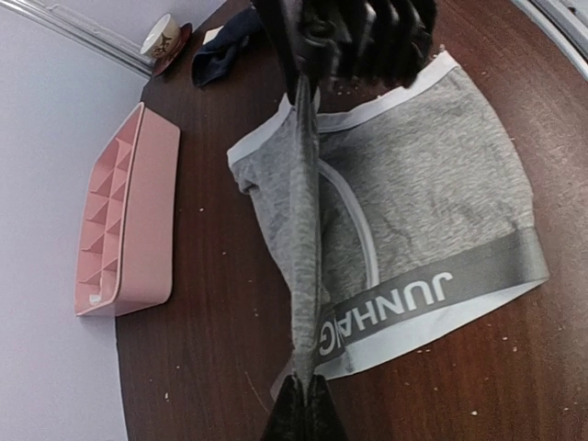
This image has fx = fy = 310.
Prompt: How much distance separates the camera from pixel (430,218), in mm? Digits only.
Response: 205

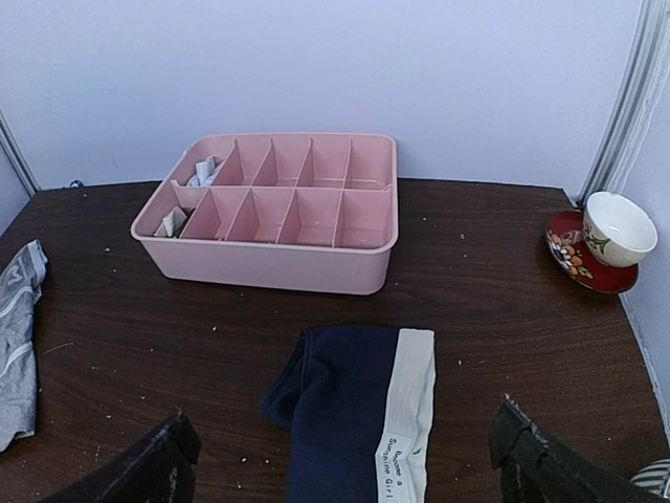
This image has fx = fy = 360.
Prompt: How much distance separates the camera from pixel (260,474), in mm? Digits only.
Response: 265

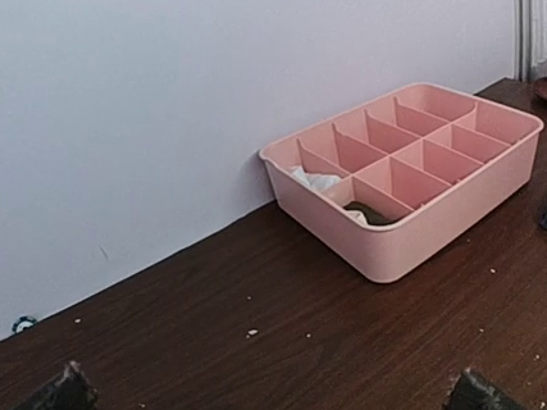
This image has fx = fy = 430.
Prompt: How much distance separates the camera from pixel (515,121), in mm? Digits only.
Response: 501

